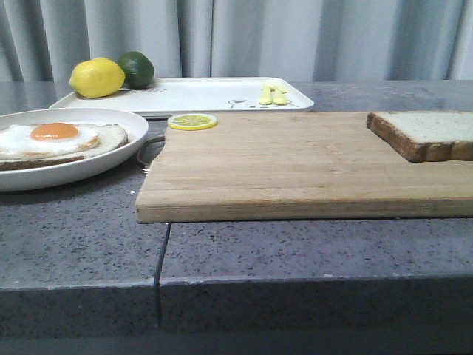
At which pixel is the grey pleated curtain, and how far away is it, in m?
(41, 41), 0.852 m
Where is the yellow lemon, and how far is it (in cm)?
(92, 78), 58.3 cm
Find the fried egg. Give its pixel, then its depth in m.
(38, 139), 0.339 m
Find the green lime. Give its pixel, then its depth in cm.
(138, 70), 65.0 cm
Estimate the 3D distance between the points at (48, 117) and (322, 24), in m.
0.59
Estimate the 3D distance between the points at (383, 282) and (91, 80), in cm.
53.4
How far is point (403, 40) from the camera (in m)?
0.87
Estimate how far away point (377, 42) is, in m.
0.80
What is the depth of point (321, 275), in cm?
20.9
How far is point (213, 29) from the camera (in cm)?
75.4
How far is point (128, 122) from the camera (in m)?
0.42
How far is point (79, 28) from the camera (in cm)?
81.5
